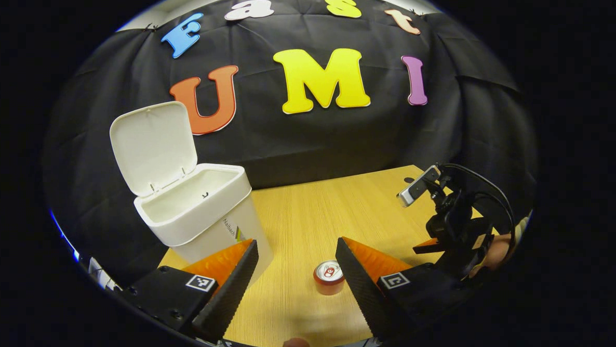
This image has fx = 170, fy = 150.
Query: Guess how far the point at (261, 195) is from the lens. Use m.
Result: 0.662
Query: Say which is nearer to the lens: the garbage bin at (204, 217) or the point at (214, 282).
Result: point at (214, 282)
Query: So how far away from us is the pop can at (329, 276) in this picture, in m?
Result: 0.218
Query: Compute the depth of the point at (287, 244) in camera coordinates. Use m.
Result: 0.412
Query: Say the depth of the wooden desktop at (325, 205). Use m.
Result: 0.555
